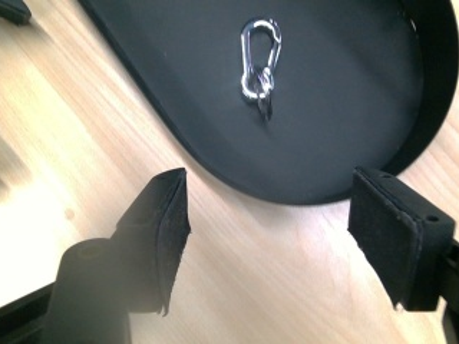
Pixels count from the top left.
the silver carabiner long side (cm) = 6
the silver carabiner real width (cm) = 2
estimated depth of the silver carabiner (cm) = 18
